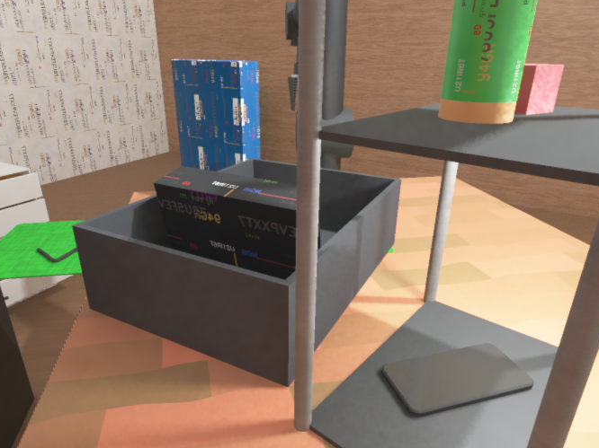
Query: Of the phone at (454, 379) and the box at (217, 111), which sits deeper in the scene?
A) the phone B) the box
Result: B
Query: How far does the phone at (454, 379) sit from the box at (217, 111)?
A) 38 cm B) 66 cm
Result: B
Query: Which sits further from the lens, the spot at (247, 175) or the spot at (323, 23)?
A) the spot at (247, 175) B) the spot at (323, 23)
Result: A
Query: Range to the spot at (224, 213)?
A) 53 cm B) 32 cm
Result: A
